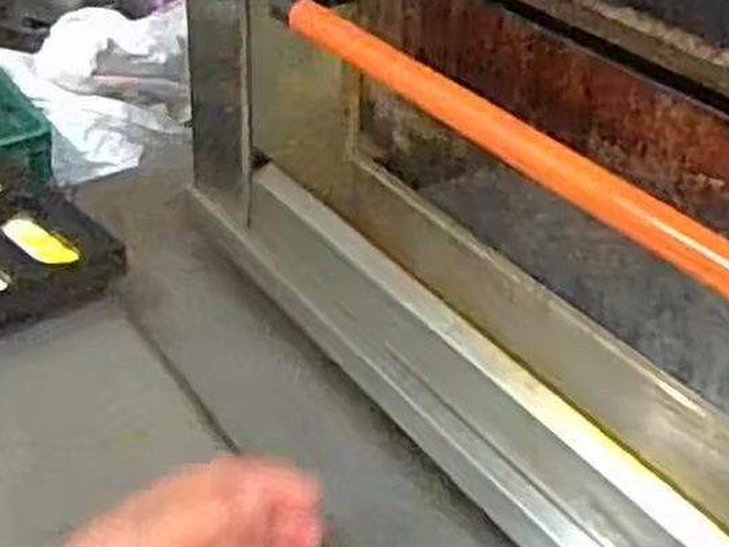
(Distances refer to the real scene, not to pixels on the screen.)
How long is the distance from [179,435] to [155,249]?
33.3cm

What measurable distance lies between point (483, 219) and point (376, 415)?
273 millimetres

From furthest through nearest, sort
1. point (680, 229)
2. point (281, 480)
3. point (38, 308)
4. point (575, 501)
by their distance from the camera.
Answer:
point (38, 308)
point (575, 501)
point (680, 229)
point (281, 480)

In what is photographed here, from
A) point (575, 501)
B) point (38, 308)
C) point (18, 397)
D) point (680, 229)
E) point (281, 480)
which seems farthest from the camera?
point (38, 308)

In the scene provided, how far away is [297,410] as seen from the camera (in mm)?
1155

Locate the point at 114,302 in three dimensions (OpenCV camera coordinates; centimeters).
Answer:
(-30.0, 3.5, 126.0)

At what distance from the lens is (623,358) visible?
851 mm

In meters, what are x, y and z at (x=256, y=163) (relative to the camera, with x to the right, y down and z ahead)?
(-0.128, -0.129, 1.246)

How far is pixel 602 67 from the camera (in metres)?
0.76

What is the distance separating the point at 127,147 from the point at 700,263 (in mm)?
1238

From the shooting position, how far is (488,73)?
0.86 m

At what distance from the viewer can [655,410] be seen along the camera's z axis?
2.770 feet

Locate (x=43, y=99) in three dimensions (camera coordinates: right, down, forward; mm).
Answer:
(-535, -290, 1724)

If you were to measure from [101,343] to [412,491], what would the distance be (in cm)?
37.7

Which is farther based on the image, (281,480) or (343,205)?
(343,205)

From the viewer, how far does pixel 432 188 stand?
99.2 cm

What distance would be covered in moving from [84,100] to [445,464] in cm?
98.6

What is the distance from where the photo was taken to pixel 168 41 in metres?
1.72

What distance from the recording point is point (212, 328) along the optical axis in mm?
1257

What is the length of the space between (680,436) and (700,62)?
0.29m

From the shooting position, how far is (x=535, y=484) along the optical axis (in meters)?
0.98

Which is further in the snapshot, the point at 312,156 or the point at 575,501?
the point at 312,156

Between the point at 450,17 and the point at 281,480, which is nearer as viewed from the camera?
the point at 281,480
